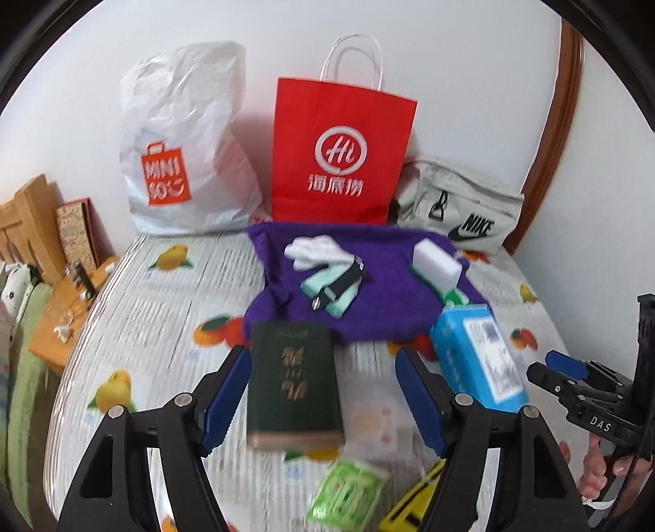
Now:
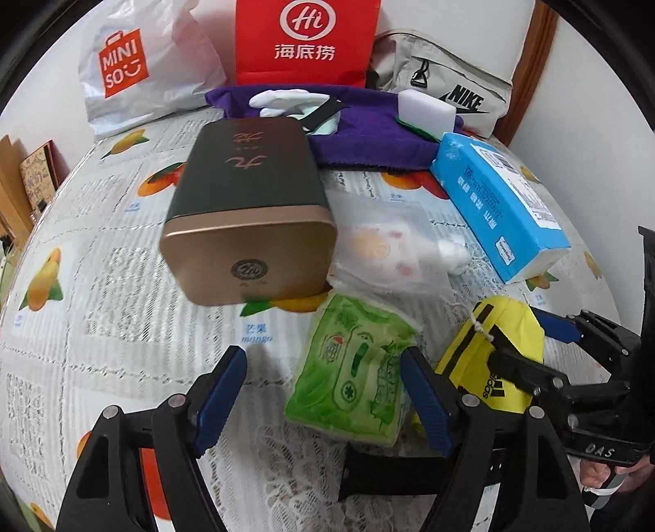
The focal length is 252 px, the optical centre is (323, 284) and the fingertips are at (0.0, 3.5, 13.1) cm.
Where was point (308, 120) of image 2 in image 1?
[334, 286]
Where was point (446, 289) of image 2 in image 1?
[409, 456]
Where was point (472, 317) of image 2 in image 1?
[423, 475]
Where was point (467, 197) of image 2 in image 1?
[450, 367]
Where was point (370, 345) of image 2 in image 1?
[355, 487]
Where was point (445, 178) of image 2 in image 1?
[438, 344]
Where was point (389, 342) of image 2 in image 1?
[365, 487]
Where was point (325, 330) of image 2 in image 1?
[331, 480]
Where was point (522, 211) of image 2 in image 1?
[485, 392]
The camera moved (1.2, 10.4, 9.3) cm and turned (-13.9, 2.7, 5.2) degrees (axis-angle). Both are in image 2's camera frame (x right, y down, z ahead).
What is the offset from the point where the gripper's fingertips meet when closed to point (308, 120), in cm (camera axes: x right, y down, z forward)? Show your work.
Same point in image 1: (334, 286)
Lens distortion: too large to triangulate
Estimated depth ≈ 23.8 cm
Right of the camera ≈ -1.6 cm
Down from the camera ≈ -18.3 cm
From the fingertips = (right, down, depth) - fingertips = (-1.6, -18.3, 23.8) - (0.0, 3.5, 13.1) = (-1.6, -21.8, 10.7) cm
Would closing now pinch that exact spot? no
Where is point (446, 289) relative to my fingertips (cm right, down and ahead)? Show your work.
Same point in image 1: (409, 456)
Lens distortion: too large to triangulate
Estimated depth ≈ 14.8 cm
Right of the camera ≈ 7.9 cm
Down from the camera ≈ 0.3 cm
From the fingertips = (right, down, depth) - fingertips = (7.9, 0.3, 14.8) - (0.0, 3.5, 13.1) = (7.9, -3.2, 1.7) cm
Would closing now pinch that exact spot? no
